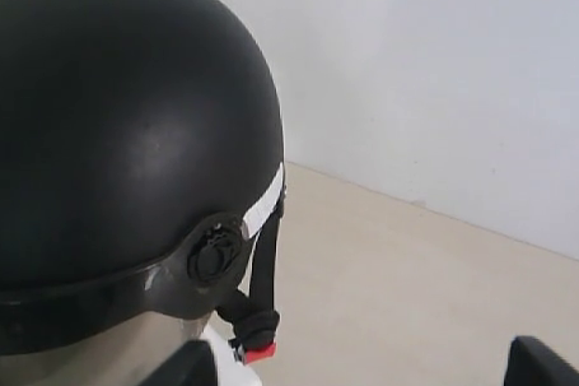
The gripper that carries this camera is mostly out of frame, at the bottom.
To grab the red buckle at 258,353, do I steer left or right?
Left, judging by the image.
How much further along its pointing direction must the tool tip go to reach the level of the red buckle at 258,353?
0.286 meters or so.
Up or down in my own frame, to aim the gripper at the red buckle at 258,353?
Go down.
